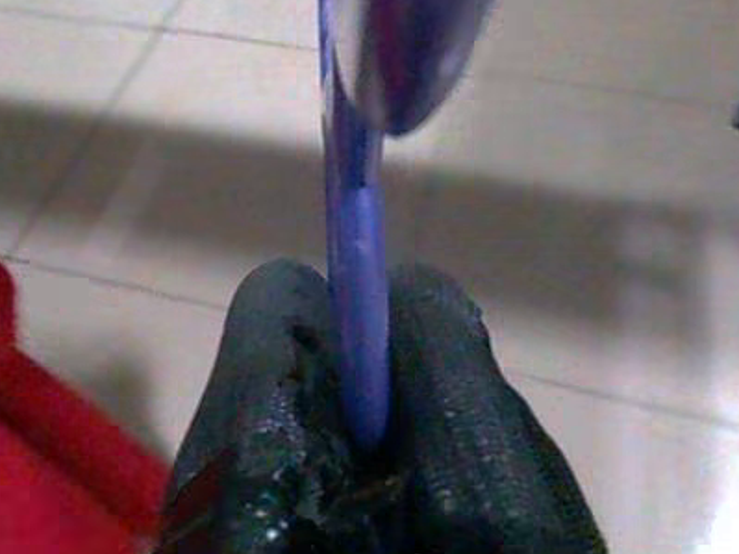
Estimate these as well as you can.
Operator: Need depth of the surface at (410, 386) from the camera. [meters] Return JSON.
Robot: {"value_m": 0.07}
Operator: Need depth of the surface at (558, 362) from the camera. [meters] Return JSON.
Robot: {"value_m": 0.91}
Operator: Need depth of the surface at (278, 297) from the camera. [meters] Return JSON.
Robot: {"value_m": 0.08}
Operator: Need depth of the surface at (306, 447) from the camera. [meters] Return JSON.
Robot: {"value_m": 0.06}
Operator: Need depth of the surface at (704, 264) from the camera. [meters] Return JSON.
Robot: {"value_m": 0.99}
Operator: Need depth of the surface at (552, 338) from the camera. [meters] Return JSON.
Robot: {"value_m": 0.93}
